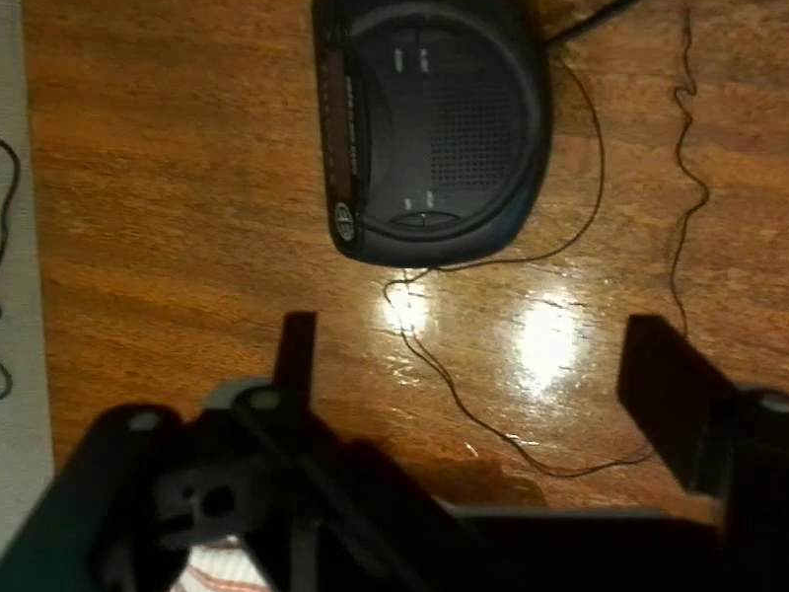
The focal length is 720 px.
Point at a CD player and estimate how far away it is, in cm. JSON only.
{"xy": [437, 114], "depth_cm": 30.9}
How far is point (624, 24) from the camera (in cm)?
32.4
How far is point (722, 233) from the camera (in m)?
0.35
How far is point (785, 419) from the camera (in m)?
0.12
